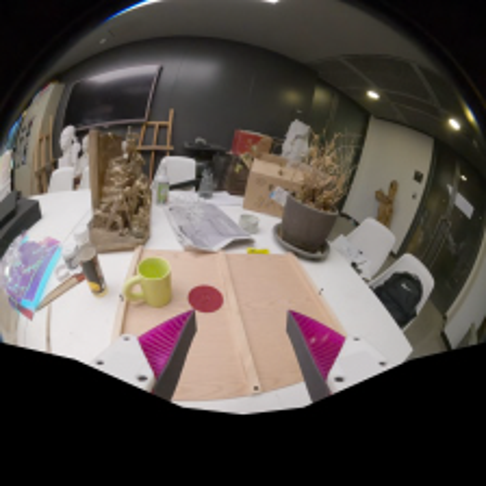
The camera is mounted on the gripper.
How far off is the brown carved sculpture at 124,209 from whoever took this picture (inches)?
Roughly 20.8 inches.
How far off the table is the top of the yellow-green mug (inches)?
Roughly 3.8 inches.
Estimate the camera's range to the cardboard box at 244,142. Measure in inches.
Roughly 76.7 inches.
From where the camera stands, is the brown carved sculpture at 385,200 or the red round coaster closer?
The red round coaster.
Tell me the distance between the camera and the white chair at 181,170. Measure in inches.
Roughly 64.1 inches.
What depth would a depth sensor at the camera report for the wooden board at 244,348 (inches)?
Roughly 13.8 inches.
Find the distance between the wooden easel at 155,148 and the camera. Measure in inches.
Roughly 75.8 inches.
